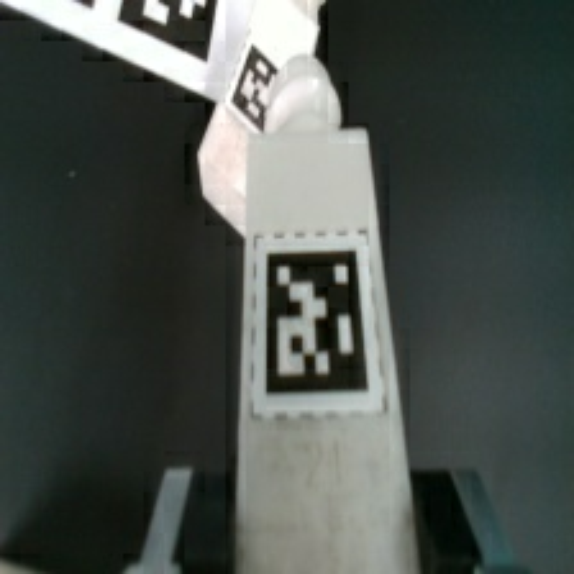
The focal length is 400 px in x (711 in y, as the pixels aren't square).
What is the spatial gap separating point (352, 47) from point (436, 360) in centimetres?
10.7

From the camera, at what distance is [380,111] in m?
0.226

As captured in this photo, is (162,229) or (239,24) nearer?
(162,229)

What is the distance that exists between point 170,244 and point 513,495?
0.187 meters

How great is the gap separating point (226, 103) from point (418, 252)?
0.110 meters

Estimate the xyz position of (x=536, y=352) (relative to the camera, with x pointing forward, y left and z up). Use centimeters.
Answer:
(22.0, -13.3, -2.1)

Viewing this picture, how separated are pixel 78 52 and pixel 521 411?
251 mm

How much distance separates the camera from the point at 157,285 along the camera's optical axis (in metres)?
0.195

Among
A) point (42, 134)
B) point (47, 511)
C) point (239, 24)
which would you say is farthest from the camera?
point (239, 24)

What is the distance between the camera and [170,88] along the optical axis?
209 mm

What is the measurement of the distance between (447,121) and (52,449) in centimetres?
22.2

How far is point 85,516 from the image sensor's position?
17.8 cm

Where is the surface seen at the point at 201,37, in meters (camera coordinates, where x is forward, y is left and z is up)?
(0.216, 0.048, 0.073)

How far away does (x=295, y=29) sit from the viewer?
191mm

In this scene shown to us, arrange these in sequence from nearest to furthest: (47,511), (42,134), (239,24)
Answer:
(47,511) < (42,134) < (239,24)

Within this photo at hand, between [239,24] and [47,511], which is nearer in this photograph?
[47,511]

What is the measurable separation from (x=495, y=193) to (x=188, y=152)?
0.557 ft

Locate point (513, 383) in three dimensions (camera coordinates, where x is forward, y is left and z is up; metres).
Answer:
(0.215, -0.118, -0.030)

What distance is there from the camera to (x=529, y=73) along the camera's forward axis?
24.4 cm

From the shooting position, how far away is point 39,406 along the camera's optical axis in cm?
18.1

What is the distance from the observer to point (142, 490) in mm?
183

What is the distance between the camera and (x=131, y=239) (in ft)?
0.644
